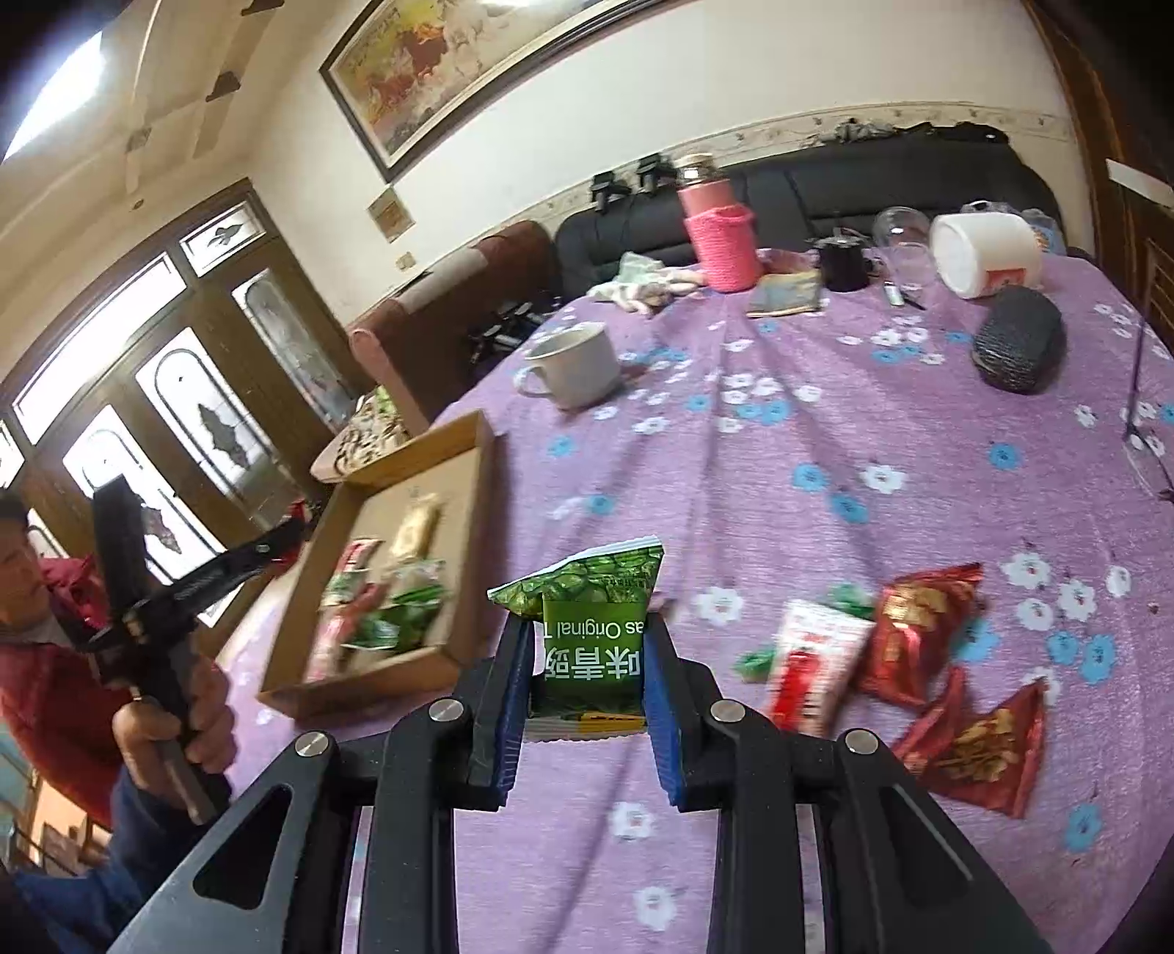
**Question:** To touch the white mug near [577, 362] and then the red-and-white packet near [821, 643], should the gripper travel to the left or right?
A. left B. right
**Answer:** B

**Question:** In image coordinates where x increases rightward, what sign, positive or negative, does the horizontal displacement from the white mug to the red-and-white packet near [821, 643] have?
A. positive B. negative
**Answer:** A

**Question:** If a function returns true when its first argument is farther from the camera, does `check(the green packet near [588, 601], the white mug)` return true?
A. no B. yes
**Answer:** A

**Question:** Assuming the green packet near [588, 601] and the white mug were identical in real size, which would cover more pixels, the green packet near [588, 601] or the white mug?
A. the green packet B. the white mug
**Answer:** A

